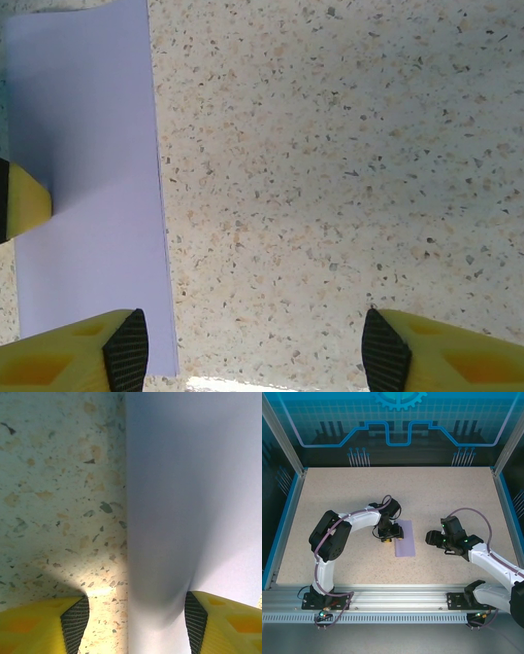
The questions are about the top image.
**Question:** What's the distance from my viewpoint to point (240, 85)? Measure in inches.
**Answer:** 7.2

**Question:** How much extra distance from the camera does the paper seen at (88, 135) have compared with point (264, 91)? Measure in inches.
**Answer:** 1.6

**Question:** closer to camera: point (455, 194) or point (73, 109)?
**Answer:** point (455, 194)

**Question:** What's the range from the camera to point (249, 178)? Measure in inches.
**Answer:** 7.1

**Question:** What's nearer the camera in this picture, point (12, 378) or point (172, 92)?
**Answer:** point (12, 378)

